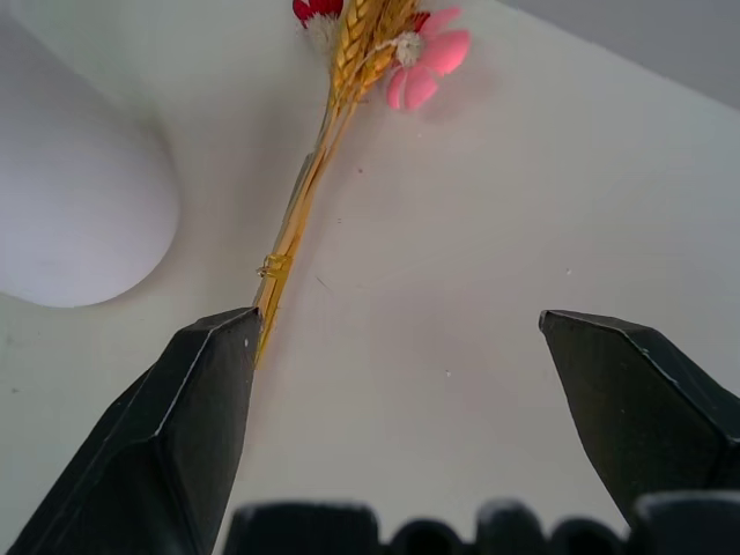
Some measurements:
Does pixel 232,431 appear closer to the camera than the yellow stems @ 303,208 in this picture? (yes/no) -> Yes.
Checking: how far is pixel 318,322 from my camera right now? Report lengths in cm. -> 20.1cm.
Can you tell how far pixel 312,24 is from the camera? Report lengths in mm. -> 208mm.
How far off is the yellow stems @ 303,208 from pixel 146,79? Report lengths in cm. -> 10.3cm.
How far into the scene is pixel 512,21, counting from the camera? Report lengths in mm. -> 242mm.
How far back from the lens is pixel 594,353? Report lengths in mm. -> 83mm.
